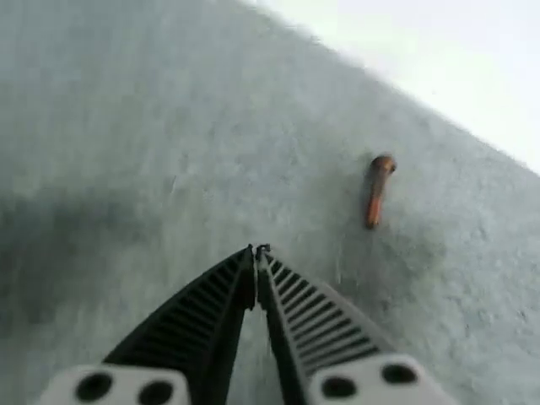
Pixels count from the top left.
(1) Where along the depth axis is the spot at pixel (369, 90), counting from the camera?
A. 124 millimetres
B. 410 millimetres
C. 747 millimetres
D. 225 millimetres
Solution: B
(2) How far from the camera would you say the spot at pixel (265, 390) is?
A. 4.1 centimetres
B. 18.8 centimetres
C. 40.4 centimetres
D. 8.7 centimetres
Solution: B
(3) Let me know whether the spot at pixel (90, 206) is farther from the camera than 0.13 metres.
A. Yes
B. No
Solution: A
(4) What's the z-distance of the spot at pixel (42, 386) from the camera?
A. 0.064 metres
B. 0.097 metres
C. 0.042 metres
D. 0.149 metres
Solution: D
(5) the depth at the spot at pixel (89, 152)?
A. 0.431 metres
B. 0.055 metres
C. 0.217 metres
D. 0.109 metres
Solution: C
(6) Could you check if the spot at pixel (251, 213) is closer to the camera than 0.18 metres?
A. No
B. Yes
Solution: A
